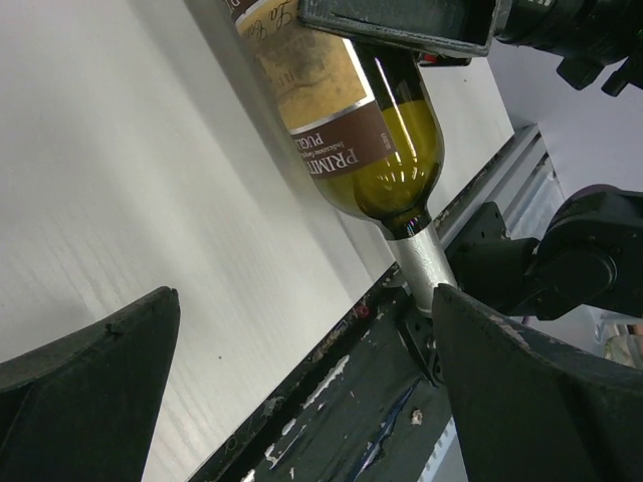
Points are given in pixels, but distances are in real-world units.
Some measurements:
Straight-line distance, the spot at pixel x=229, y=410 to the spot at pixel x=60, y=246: 11.5 cm.
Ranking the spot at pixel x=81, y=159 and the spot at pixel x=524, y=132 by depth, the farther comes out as the spot at pixel x=524, y=132.
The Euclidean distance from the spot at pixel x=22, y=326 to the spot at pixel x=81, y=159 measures 7.5 cm.
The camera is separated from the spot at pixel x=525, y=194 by 52.6 cm.
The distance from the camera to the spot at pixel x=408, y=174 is 22.2 cm.
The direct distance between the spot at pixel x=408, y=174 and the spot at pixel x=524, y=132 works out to 43.6 cm.
